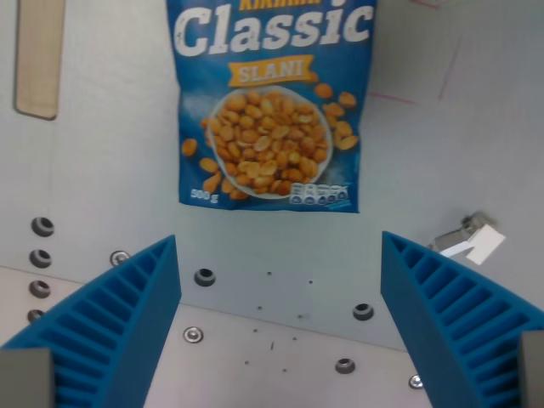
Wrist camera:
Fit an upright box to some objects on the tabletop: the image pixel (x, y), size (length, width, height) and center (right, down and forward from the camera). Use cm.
metal clamp: [478, 236], [4.9, 3.0, 2.3], [15.5, 3.1, 41.0] cm

